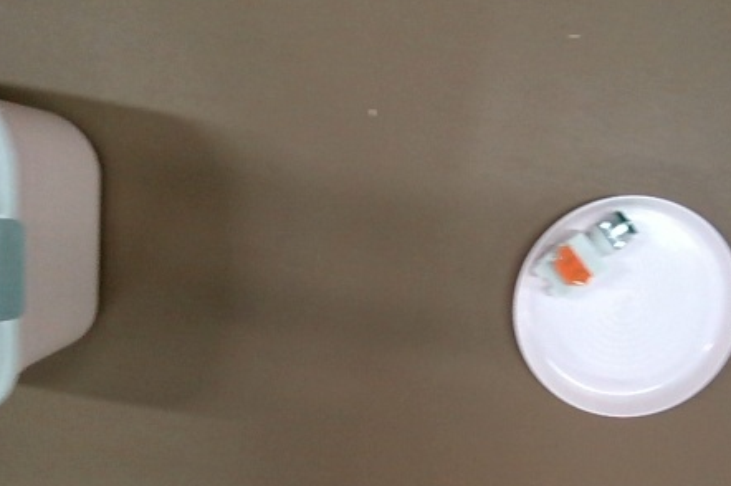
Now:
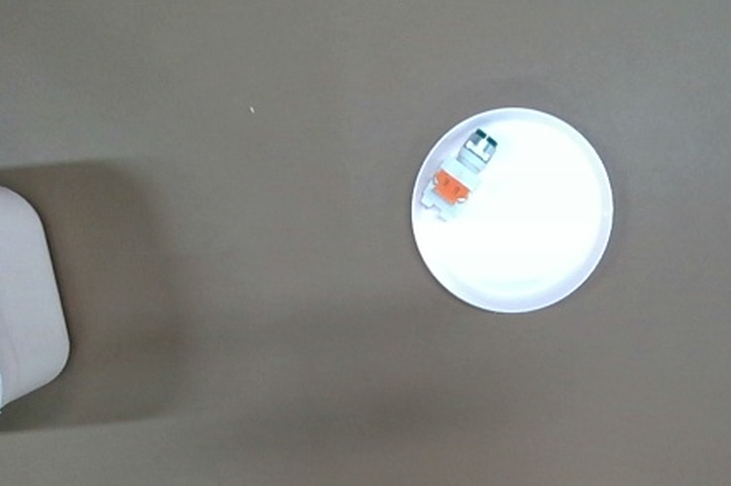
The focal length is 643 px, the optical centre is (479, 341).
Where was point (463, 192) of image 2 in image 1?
[584, 276]
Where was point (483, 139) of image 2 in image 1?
[623, 224]
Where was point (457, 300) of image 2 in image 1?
[535, 380]
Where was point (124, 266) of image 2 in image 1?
[180, 240]
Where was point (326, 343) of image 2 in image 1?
[380, 383]
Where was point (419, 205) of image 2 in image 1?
[529, 272]
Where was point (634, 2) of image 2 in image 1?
out of view
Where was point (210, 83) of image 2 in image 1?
[334, 67]
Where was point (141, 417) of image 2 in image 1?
[155, 403]
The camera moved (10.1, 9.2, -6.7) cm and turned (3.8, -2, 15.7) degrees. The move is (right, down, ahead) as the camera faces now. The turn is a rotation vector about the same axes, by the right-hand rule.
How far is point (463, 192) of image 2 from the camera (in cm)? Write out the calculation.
Same point in image 1: (584, 276)
Lens distortion: small
With the camera's turn undone = (584, 276) rotated by (-3.8, 2, -15.7) degrees = (590, 289)
Shift in x = 590 - 463 = 127 px
Pixels from centre = 590 - 479 = 111 px
Depth = (focal length * move right - pixels from centre * move ahead) / shift = (643 * 10.1 - 111 * (-6.7)) / 127 = (6494.3 - (-743.7)) / 127 = 7238 / 127 = 57.0 cm
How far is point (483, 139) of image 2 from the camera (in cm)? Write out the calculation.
Same point in image 1: (623, 224)
Lens distortion: small
With the camera's turn undone = (623, 224) rotated by (-3.8, 2, -15.7) degrees = (613, 229)
Shift in x = 613 - 483 = 130 px
Pixels from centre = 613 - 479 = 134 px
Depth = (focal length * move right - pixels from centre * move ahead) / shift = (643 * 10.1 - 134 * (-6.7)) / 130 = (6494.3 - (-897.8)) / 130 = 7392.1 / 130 = 56.9 cm
